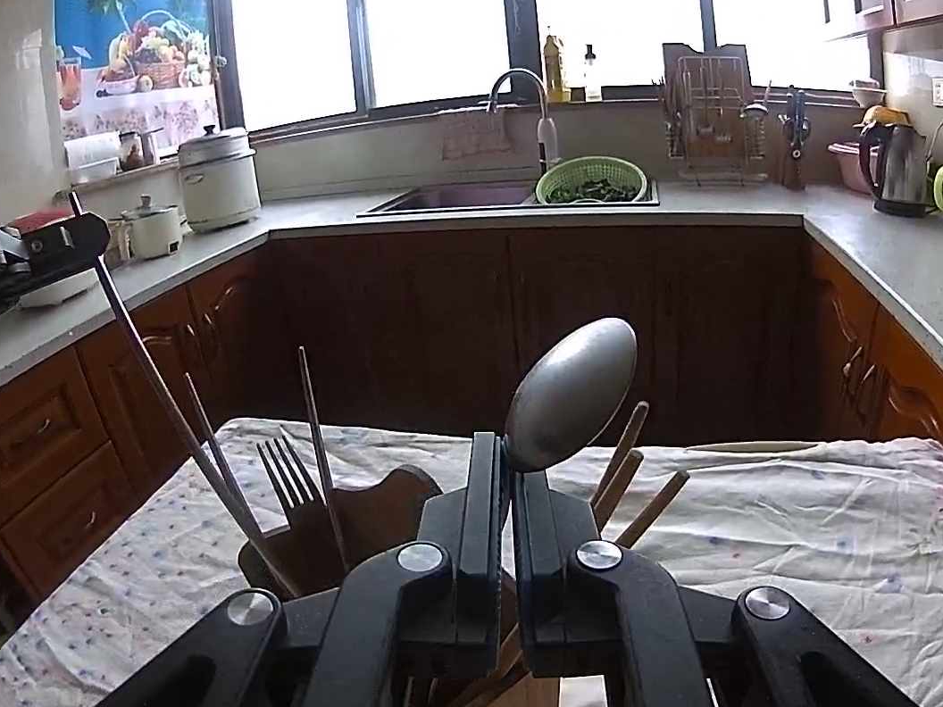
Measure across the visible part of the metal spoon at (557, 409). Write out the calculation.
True size: about 3.6 cm
Edge pixels: (509, 462), (632, 328)
Size in the image = sqrt((632 - 509)^2 + (462 - 328)^2) = 182 px
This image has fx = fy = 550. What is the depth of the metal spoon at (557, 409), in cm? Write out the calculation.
Depth = focal length * true size / size in the image = 550 * 3.6 / 182 = 10.9 cm
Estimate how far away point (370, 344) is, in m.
1.541
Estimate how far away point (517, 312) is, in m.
1.392
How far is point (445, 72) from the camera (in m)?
1.956
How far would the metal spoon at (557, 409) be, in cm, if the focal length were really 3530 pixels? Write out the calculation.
Depth = focal length * true size / size in the image = 3530 * 3.6 / 182 = 69.8 cm
